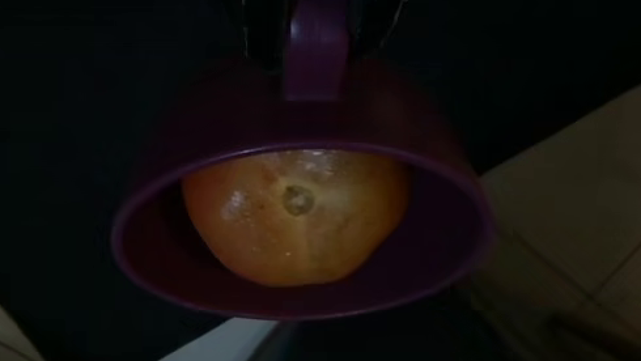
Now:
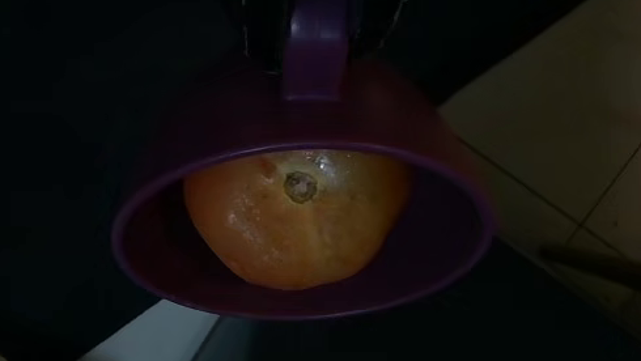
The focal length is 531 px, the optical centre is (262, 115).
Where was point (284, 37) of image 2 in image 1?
on the gripper
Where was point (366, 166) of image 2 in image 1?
moved
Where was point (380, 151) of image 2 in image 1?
on the gripper
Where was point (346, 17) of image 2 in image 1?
on the gripper
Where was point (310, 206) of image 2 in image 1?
moved
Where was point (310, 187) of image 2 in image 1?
moved
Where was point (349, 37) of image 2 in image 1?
on the gripper
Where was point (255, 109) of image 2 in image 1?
on the gripper
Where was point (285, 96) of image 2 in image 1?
on the gripper
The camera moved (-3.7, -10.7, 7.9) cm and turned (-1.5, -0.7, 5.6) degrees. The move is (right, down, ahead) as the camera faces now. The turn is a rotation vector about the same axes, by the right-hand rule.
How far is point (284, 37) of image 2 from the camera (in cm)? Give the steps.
Same point in image 1: it moves with the camera, so can't triangulate
Estimated depth ≈ 8.3 cm
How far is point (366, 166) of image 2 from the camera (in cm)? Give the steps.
Same point in image 1: it moved, so can't triangulate
Estimated depth ≈ 13.4 cm
